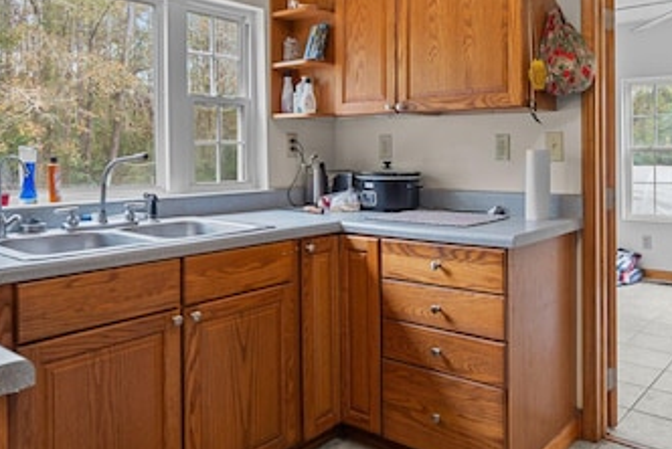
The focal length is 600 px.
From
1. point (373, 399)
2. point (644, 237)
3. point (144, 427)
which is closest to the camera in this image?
point (144, 427)

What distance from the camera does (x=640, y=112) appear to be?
503 centimetres

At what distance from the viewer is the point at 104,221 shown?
243 cm

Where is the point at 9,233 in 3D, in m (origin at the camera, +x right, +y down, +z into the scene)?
(-1.09, 0.01, 2.19)

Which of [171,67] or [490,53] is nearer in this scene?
[490,53]

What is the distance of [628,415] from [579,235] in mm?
896

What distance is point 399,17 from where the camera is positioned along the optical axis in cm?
253

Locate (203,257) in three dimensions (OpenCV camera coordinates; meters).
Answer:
(-0.41, 0.10, 2.02)

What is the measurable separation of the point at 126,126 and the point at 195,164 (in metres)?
0.36

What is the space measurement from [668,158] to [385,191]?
3476 mm

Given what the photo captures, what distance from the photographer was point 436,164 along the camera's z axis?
2.88m

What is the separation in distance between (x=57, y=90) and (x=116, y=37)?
0.34 metres

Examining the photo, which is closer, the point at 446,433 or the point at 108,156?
the point at 446,433

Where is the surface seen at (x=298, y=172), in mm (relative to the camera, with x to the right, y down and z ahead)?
(-184, -284, 3184)

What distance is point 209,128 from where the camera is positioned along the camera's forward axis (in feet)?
9.66

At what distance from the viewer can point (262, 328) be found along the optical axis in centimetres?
221

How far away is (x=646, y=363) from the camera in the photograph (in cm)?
325

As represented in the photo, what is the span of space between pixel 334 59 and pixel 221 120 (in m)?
0.63

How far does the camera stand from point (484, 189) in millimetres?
2703

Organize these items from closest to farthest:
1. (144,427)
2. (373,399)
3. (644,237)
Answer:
(144,427) → (373,399) → (644,237)

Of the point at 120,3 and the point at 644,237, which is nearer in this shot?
the point at 120,3

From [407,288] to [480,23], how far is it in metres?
1.08

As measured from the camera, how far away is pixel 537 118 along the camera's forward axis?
8.12 feet
